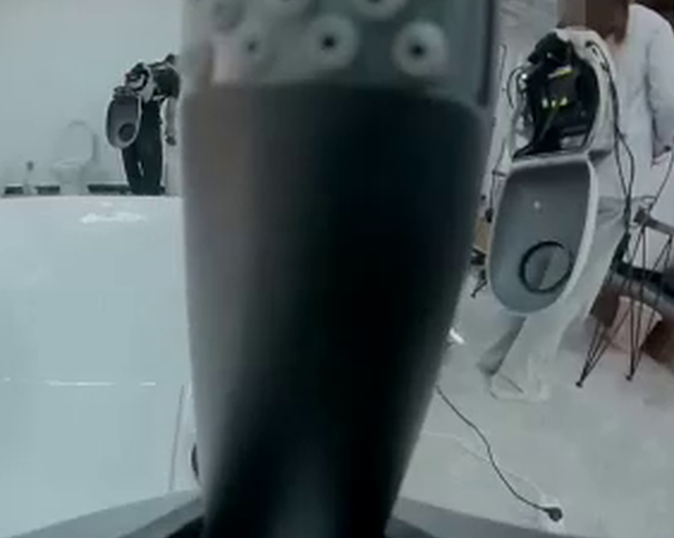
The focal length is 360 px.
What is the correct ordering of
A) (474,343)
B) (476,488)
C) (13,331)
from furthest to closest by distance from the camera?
(474,343) → (476,488) → (13,331)

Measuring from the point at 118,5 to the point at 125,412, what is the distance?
4.117 m

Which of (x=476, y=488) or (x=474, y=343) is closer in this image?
(x=476, y=488)

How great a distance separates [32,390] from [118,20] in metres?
3.973

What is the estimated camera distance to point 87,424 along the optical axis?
2.101 feet

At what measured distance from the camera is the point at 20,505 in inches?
16.15

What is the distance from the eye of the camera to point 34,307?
0.673m

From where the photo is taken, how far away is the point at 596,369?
154.3cm

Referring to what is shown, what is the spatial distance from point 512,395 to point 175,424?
1143mm

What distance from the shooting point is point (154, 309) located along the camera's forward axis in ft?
2.527

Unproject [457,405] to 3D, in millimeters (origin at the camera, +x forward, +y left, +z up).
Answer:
(1140, -411, -440)

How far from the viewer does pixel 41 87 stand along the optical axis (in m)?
2.891

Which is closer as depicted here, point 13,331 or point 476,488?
point 13,331

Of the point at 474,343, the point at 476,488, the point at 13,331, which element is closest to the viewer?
the point at 13,331

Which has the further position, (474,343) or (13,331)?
(474,343)

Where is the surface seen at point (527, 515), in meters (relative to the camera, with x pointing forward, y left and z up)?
(0.765, -0.511, -0.602)

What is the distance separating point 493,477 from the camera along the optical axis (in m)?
0.870

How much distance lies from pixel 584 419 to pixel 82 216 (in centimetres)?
173.7

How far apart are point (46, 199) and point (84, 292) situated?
0.851 feet

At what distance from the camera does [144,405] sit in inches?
29.53

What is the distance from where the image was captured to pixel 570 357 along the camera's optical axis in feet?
5.232

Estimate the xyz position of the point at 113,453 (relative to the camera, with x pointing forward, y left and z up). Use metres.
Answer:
(0.606, 0.466, -0.387)

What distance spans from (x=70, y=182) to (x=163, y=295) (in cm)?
307.3
